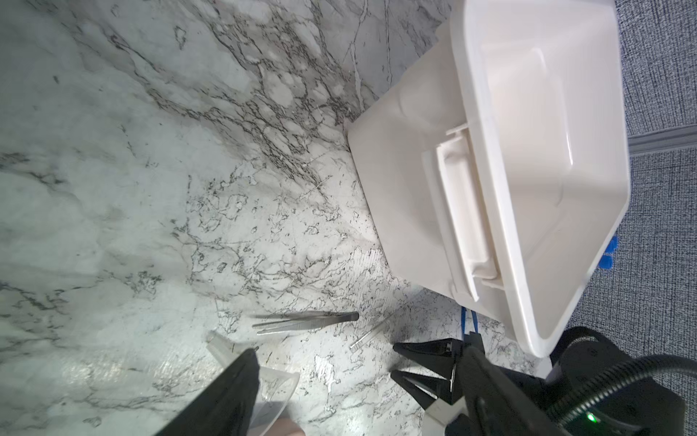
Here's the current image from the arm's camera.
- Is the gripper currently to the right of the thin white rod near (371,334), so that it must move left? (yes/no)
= no
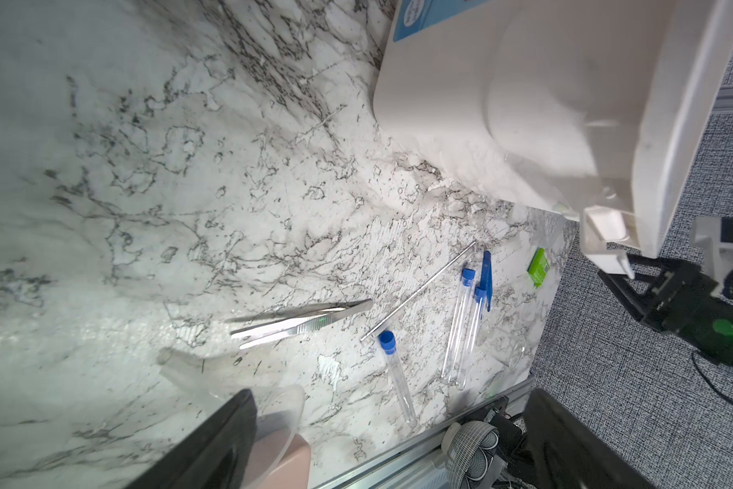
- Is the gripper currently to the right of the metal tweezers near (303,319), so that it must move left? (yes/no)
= yes
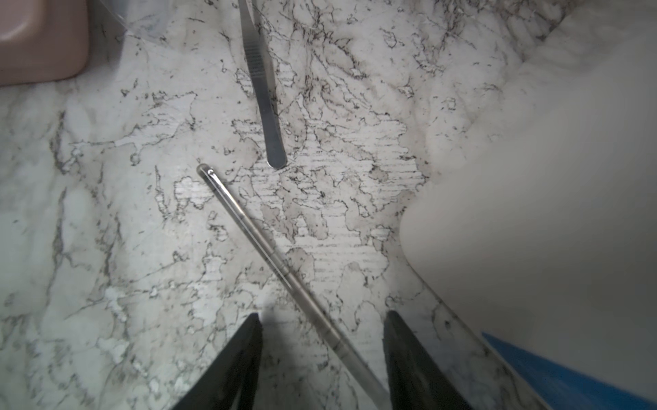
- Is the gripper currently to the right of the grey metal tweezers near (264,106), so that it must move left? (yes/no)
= yes
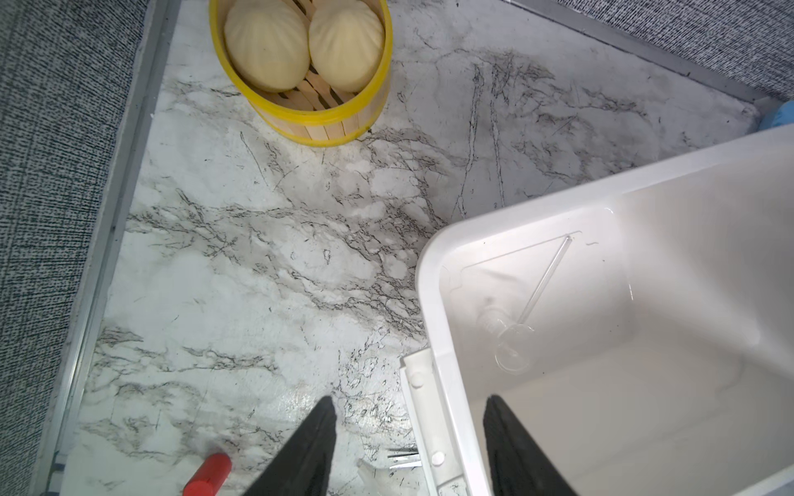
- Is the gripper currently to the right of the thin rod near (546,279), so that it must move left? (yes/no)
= no
